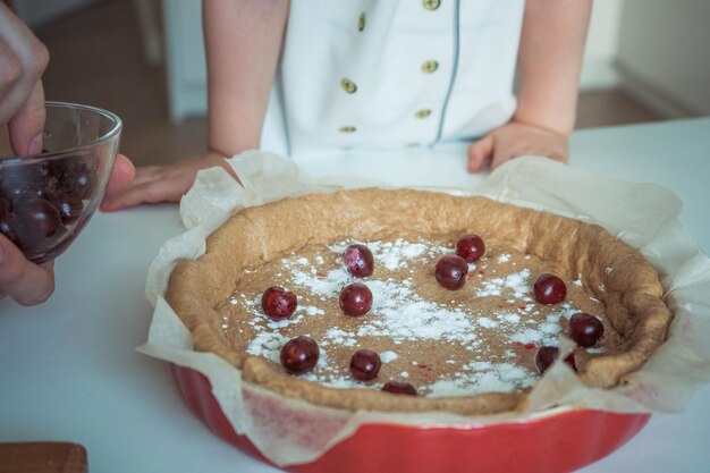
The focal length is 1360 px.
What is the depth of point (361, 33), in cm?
97.5
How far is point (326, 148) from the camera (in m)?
1.01
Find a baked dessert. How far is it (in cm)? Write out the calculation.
Location: (417, 298)
Edges: (166, 295), (669, 312)
Apparent size = sqrt((669 - 166)^2 + (312 - 295)^2) = 503 px
Actual size: about 26.3 cm
Distance from the camera = focal length * actual size / apparent size = 1360 * 26.3 / 503 = 71.1 cm
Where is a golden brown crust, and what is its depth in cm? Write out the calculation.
Location: (424, 220)
Edges: (176, 271), (659, 288)
Apparent size = sqrt((659 - 176)^2 + (288 - 271)^2) = 483 px
Actual size: about 26.7 cm
Distance from the camera = focal length * actual size / apparent size = 1360 * 26.7 / 483 = 75.2 cm
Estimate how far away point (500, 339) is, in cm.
68.0
